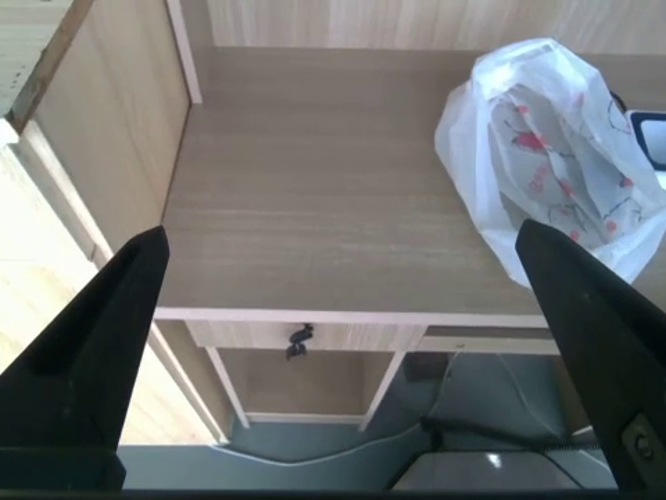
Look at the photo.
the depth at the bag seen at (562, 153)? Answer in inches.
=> 24.3 in
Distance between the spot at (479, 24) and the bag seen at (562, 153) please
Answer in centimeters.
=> 24.8 cm
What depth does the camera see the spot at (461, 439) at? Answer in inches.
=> 42.9 in
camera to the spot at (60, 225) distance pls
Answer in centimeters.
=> 32.5 cm
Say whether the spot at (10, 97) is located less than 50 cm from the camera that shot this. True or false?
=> true
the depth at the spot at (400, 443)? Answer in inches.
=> 42.3 in
